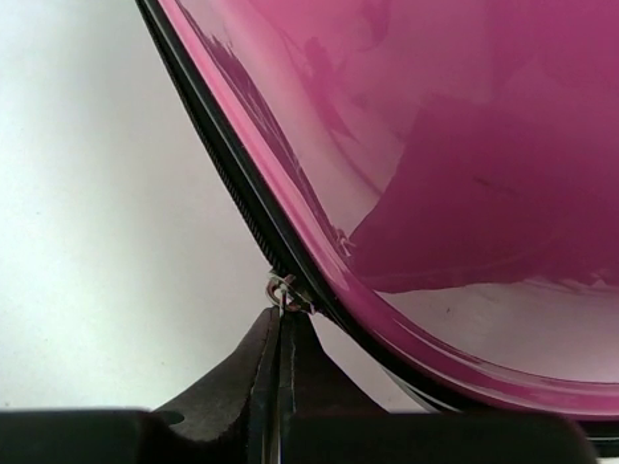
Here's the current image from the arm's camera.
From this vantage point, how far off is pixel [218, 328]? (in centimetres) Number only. 27.0
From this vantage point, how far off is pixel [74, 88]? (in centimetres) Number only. 37.8
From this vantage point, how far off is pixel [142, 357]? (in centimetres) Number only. 27.4
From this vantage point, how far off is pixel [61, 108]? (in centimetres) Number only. 37.3
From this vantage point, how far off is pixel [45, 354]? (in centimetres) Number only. 28.9
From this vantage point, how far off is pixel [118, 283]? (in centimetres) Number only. 29.8
